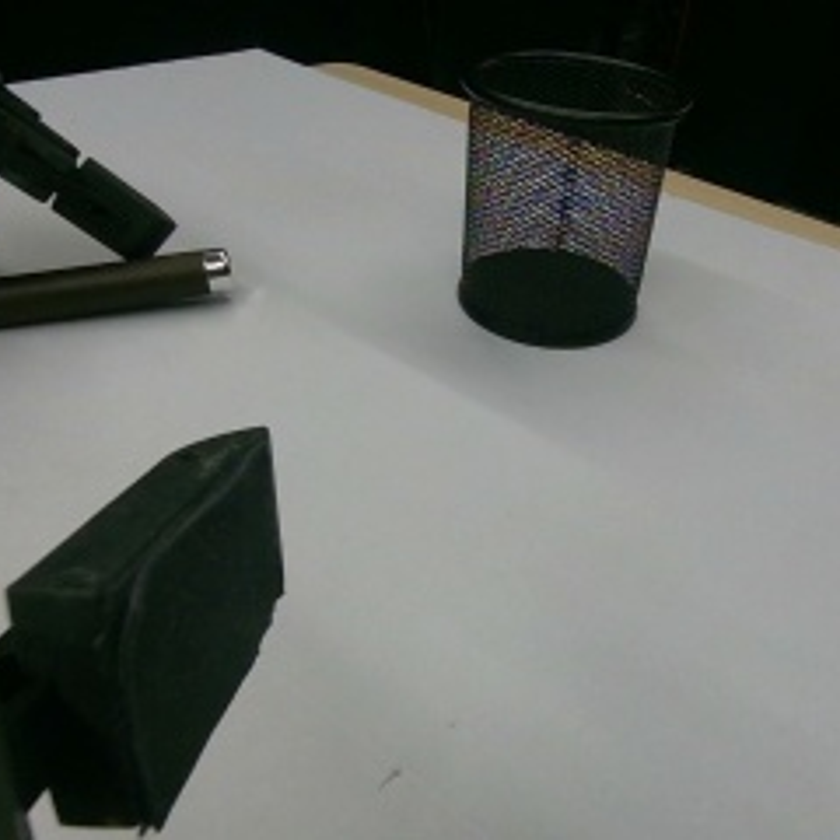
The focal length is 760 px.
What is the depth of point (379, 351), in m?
0.31
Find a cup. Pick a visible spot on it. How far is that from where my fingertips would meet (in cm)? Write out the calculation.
Where the fingertips would meet: at (583, 463), depth ≈ 11.2 cm
Cup: at (572, 113), depth ≈ 26.2 cm
Ahead = object depth - fingertip depth = 26.2 - 11.2 = 15.0 cm
Right of the fingertips ≈ 0.8 cm
Down from the fingertips ≈ -11.2 cm
Total distance = √(ahead² + right² + down²) = √(15.0² + 0.8² + (-11.2)²) = 18.7 cm
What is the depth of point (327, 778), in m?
0.17
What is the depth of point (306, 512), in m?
0.24
